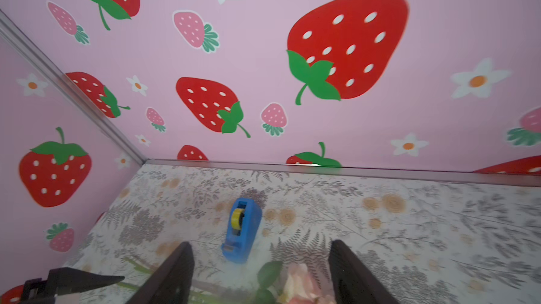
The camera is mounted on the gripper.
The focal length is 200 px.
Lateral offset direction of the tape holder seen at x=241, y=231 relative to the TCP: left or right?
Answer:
Left
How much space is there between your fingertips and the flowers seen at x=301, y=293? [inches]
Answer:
About 10.4 inches
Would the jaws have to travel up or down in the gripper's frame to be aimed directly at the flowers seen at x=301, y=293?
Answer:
Down
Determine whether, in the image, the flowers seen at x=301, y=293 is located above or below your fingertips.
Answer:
Below
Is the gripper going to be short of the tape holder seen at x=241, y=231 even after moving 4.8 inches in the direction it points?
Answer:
Yes
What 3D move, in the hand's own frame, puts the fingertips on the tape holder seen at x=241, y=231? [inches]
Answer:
1.8 inches to the left / 10.6 inches down / 9.5 inches forward
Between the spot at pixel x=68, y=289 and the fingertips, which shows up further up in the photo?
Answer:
The fingertips
